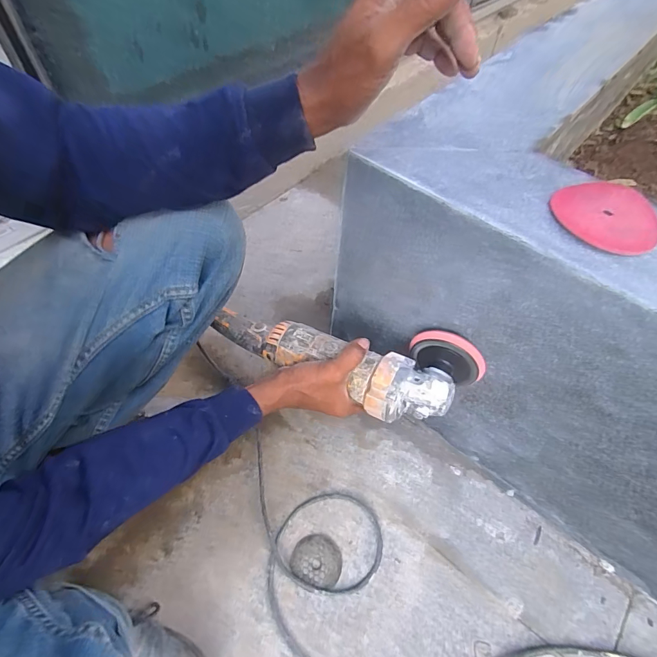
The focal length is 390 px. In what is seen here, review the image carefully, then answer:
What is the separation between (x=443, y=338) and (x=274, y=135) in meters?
0.286

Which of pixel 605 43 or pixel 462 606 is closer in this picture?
pixel 462 606

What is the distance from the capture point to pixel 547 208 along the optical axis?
37.9 cm

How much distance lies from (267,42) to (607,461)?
897 mm

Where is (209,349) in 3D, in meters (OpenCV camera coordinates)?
(-0.226, 0.042, 0.734)

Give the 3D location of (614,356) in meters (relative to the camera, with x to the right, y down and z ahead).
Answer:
(0.262, 0.027, 0.354)

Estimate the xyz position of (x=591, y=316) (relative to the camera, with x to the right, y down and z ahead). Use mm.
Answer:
(234, -10, 346)

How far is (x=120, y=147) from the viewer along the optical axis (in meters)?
0.315

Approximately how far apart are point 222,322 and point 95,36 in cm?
45.7

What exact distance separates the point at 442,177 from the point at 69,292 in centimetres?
37.6

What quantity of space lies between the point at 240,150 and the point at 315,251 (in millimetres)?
576

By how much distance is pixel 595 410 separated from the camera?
1.320 feet

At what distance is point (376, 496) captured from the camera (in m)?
0.592

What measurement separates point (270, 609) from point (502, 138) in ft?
2.150

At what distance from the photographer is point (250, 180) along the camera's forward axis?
355 millimetres

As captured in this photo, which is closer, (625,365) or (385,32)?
(385,32)

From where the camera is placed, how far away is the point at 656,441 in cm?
37.4

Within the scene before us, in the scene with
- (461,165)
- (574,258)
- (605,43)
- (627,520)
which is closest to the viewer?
(574,258)

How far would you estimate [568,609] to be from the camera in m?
0.510

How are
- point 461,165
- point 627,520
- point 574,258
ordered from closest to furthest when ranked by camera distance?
1. point 574,258
2. point 461,165
3. point 627,520

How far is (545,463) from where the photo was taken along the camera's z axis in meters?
0.502

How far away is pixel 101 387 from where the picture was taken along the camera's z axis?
16.62 inches
